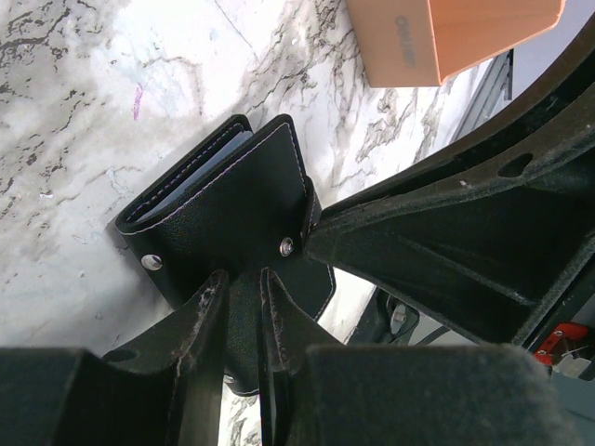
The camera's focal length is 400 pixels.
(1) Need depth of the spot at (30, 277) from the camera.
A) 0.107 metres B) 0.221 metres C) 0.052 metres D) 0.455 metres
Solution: A
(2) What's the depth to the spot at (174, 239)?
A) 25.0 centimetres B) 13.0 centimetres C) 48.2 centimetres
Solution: B
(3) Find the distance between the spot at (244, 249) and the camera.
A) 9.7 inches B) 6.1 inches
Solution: B
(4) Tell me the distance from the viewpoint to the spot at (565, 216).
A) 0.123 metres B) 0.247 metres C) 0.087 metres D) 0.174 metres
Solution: A
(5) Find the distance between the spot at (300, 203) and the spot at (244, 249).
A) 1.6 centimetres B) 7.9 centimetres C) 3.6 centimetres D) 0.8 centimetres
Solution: C
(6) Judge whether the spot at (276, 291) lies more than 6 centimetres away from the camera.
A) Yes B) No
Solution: A
